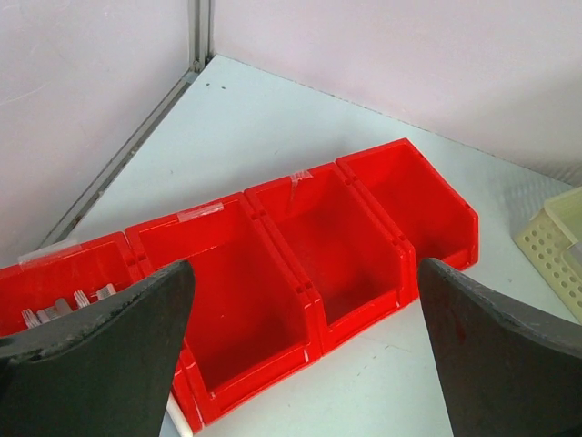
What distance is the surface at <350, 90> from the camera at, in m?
approx. 0.662 meters
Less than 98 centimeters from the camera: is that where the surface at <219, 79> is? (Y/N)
Y
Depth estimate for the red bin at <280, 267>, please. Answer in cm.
approx. 36.7 centimeters
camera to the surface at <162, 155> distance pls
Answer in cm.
approx. 52.3 centimeters
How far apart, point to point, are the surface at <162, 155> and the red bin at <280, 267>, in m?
approx. 0.257 meters
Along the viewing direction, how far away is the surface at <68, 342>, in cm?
approx. 7.6 centimeters
